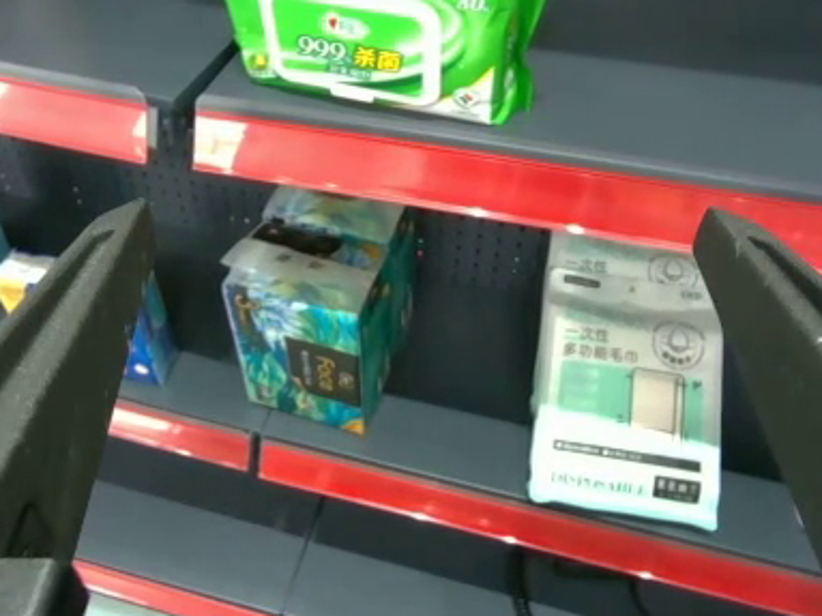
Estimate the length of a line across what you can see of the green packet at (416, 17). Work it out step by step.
Physical size ≈ 18.4 cm
Opposite edges: (226, 0), (534, 28)
Apparent size = √((534 − 226)² + (28 − 0)²) = 309 px
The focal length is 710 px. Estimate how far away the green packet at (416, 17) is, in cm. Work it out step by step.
Depth = focal length × physical size / apparent size = 710 × 18.4 / 309 = 42.3 cm
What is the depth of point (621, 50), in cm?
51.4
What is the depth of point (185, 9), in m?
0.542
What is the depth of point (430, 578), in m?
0.941
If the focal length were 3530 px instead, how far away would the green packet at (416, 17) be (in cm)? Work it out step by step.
Depth = focal length × physical size / apparent size = 3530 × 18.4 / 309 = 210.2 cm
